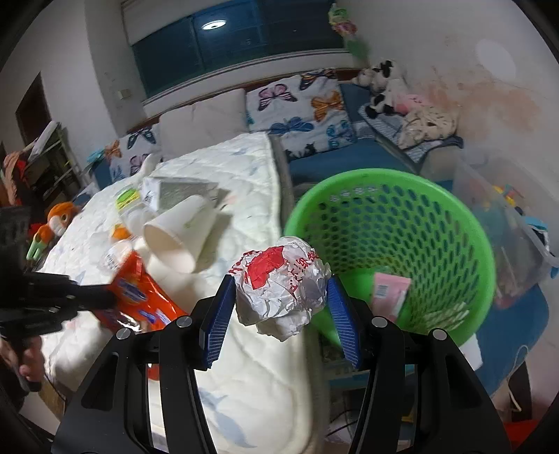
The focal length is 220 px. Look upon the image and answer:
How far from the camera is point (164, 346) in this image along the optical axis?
0.058 meters

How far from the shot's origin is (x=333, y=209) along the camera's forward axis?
31.0cm

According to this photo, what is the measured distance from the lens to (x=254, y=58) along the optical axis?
153.6 centimetres

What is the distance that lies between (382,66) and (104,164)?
2.018 meters

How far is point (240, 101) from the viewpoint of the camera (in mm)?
1034

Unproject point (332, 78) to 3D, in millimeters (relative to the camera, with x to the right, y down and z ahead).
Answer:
(286, -827, 979)

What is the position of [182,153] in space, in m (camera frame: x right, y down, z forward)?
(-0.580, -0.423, 1.123)

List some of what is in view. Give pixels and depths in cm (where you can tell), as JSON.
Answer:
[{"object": "green mesh basket", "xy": [465, 223]}, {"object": "crumpled foil-and-paper ball", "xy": [283, 283], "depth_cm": 10.0}, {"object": "pink packet", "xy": [387, 293], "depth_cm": 35.6}]

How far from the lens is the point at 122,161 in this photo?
1.098m

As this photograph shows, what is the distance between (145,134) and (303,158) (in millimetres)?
1002

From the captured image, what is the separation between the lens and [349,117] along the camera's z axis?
1118 mm

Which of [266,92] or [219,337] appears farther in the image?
[266,92]

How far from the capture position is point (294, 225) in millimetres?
241

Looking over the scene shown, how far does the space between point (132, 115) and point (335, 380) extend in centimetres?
225.0

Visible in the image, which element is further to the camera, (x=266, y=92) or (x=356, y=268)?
(x=266, y=92)

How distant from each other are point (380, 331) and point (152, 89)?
8.200 feet

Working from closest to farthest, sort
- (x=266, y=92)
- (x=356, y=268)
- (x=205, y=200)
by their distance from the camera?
(x=205, y=200)
(x=356, y=268)
(x=266, y=92)

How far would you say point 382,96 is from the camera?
0.942 metres
